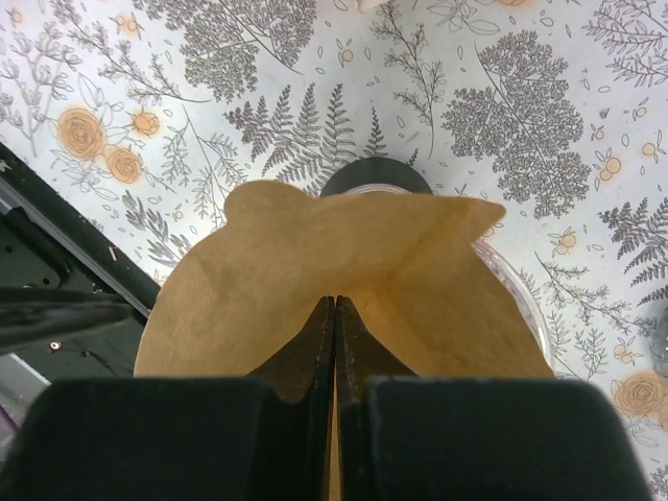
The camera sees pixel (19,232) at a depth of 34.8 centimetres.
The distance between the lens and pixel (638,406) is 34.2 centimetres.
From the lens, pixel (565,156) is about 28.9 centimetres away.
Looking at pixel (377,48) and pixel (50,134), the one further back is pixel (50,134).
The z-distance from the camera to pixel (57,125) is 32.0 centimetres.
